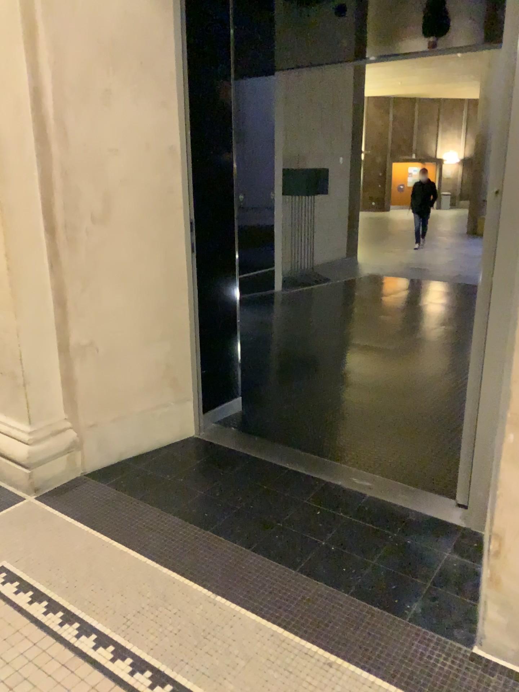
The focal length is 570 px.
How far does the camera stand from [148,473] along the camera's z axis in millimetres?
2656

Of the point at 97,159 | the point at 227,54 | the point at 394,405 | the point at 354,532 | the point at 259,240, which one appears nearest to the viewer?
the point at 354,532

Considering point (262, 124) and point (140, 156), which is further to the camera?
point (262, 124)

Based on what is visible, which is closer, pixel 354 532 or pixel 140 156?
pixel 354 532

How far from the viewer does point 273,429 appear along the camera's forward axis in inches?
123

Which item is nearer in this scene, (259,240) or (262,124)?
(262,124)

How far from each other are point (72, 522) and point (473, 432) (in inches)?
62.7

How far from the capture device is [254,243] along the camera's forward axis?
3221mm

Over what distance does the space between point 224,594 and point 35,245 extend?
4.99ft

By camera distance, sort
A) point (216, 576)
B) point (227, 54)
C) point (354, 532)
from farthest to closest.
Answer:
point (227, 54) > point (354, 532) > point (216, 576)

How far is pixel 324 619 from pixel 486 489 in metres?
0.79

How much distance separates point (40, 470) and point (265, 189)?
5.94 feet

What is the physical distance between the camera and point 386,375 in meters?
3.86

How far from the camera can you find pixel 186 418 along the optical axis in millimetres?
2984

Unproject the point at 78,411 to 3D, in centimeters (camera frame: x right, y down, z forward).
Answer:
(-82, 33, 261)

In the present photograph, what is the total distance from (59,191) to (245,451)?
1469 millimetres

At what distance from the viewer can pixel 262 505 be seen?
94.2 inches

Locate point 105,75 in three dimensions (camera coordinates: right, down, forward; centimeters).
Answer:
(-63, -107, 234)

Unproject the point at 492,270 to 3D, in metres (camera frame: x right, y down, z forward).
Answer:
(0.83, -0.24, 2.04)

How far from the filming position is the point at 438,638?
1.69 metres

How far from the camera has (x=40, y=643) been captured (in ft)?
5.53

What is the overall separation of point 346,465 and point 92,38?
7.03 ft

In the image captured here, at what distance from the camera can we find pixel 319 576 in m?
1.97
